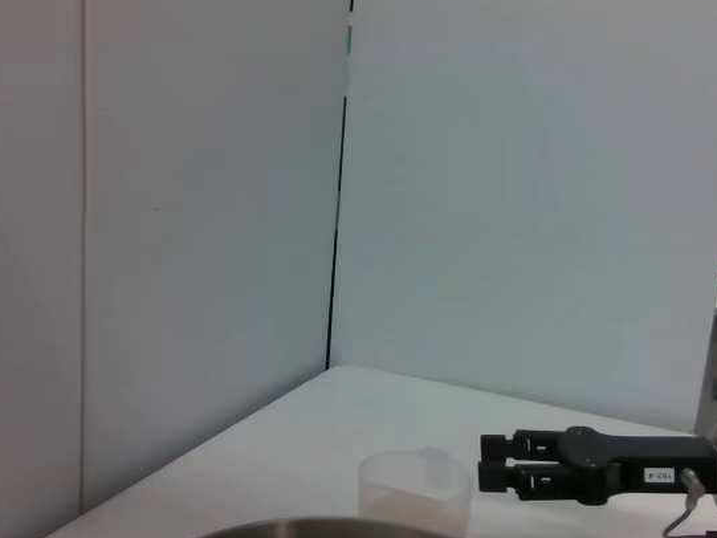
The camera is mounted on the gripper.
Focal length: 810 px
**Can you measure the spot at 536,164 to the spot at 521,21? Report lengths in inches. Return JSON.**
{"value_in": 5.6}

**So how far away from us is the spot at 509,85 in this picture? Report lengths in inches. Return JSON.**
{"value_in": 32.6}

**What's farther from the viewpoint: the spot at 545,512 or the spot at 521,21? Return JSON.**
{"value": "spot at 521,21"}

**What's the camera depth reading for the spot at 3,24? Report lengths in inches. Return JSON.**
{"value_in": 18.2}

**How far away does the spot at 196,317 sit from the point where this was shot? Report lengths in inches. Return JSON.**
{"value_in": 27.0}

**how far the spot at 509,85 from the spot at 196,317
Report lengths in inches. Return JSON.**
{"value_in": 15.6}

